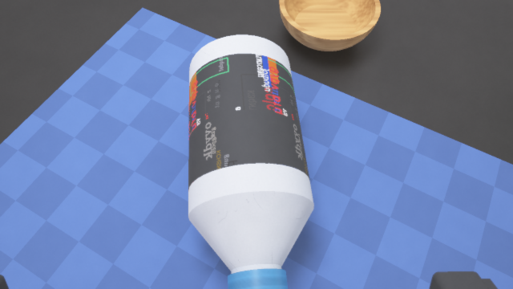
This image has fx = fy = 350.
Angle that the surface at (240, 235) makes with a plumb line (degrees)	50 deg
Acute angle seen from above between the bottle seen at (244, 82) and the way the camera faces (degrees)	6 deg
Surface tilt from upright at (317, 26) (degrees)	90 deg
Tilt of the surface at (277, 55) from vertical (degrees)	46 deg
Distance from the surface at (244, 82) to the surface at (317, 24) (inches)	6 in
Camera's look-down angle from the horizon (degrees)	61 deg
